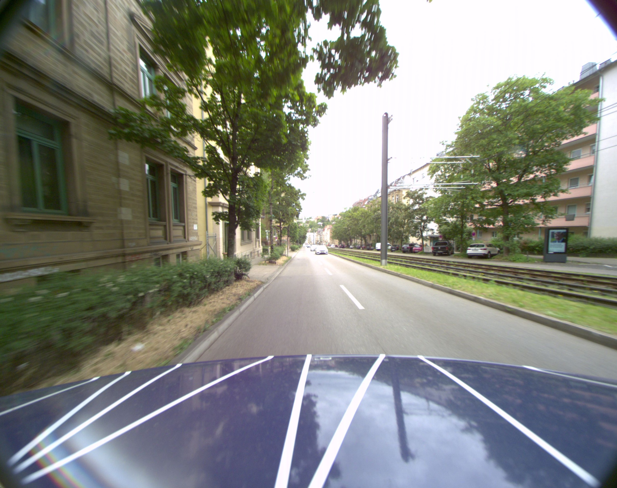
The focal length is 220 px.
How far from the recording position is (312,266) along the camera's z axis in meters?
16.5

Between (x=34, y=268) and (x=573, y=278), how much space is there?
55.3 feet

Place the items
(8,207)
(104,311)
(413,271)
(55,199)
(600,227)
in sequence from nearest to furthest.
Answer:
(104,311), (8,207), (55,199), (413,271), (600,227)

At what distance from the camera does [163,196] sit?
817 centimetres

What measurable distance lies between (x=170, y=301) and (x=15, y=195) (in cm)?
380

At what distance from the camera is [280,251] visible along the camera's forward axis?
54.9 ft

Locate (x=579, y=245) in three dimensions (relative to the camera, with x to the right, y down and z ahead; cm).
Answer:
(2340, -5, 1883)

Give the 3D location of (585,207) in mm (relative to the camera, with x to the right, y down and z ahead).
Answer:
(27328, -3850, 21475)

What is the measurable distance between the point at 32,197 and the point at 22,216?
443mm

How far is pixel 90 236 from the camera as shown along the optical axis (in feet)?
17.7

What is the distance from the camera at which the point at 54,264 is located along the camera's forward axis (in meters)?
4.55

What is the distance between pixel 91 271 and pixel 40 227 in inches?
59.5

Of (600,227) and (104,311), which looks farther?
(600,227)

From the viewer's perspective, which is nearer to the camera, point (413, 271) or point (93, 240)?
point (93, 240)

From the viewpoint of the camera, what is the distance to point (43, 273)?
434 cm

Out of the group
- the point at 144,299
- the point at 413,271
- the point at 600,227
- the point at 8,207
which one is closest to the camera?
the point at 144,299

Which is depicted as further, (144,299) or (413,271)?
(413,271)

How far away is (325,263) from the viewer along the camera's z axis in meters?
19.4

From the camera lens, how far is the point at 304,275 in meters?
11.5

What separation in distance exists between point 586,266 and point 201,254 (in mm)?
25836

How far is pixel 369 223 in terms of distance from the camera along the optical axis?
53062 millimetres

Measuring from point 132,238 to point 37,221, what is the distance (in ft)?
7.14

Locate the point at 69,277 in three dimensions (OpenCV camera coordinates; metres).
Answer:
(-5.43, 0.70, 4.89)
